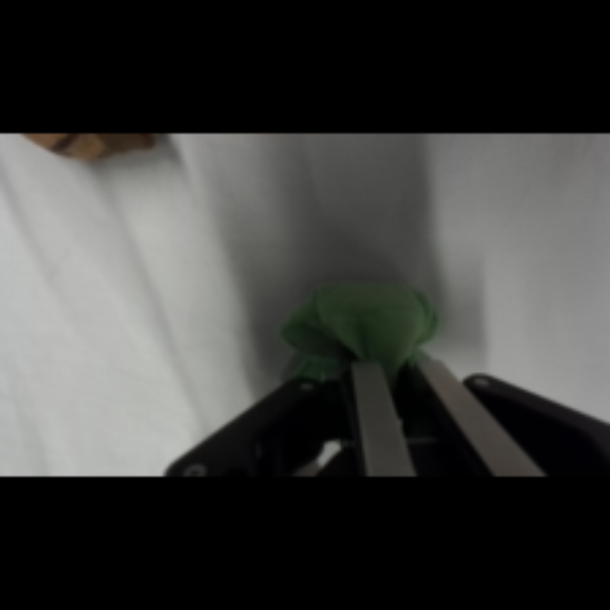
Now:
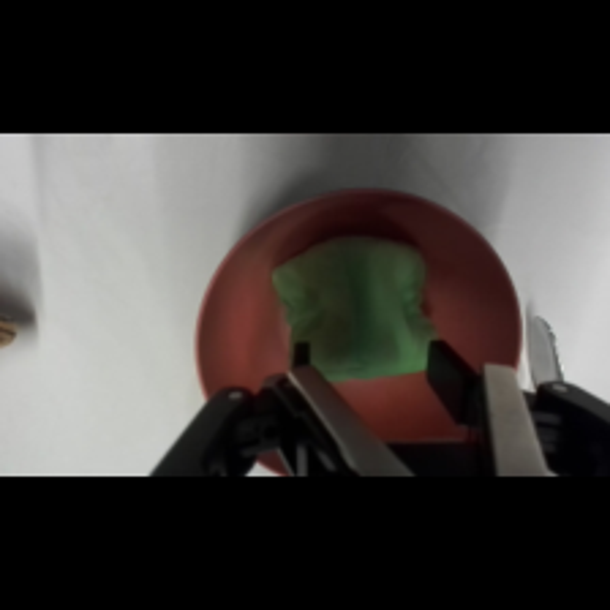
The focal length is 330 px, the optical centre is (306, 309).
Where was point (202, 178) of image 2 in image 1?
out of view
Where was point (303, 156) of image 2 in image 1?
out of view
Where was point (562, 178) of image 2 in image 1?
out of view
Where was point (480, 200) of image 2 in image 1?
out of view
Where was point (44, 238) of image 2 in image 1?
out of view
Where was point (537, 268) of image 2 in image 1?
out of view
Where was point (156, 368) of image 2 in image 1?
out of view
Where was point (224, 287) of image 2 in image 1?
out of view
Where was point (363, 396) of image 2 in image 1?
out of view
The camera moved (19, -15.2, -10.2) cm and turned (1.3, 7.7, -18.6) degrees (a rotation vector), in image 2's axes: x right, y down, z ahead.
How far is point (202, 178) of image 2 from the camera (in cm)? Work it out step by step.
In image 1: out of view, so can't triangulate
Depth by eye ~ 20.9 cm
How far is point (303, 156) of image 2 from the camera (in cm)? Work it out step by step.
In image 1: out of view, so can't triangulate
Depth by eye ~ 20.7 cm
